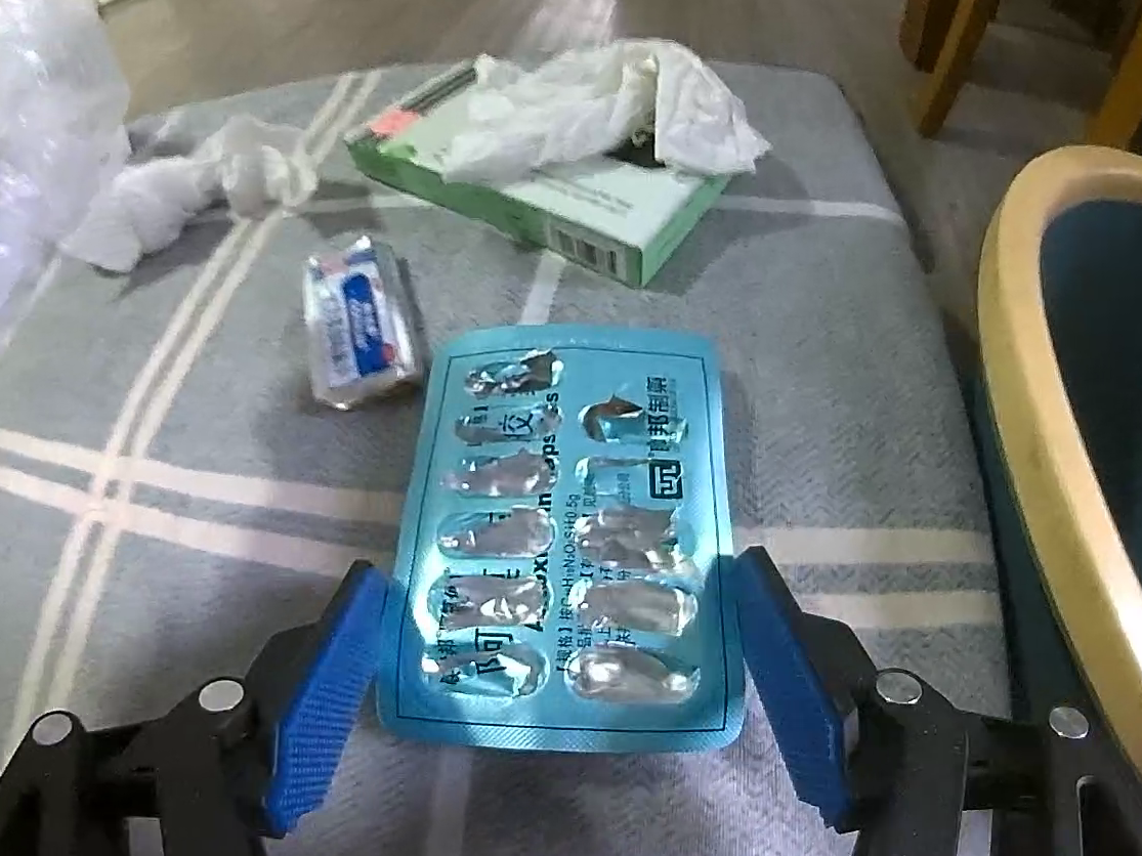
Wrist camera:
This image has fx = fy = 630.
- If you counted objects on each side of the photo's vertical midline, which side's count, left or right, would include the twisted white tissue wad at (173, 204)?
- Left
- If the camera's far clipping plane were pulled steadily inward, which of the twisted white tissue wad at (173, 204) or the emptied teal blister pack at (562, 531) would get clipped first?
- The twisted white tissue wad
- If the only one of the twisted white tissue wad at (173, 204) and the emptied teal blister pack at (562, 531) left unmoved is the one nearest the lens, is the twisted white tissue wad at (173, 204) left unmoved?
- No
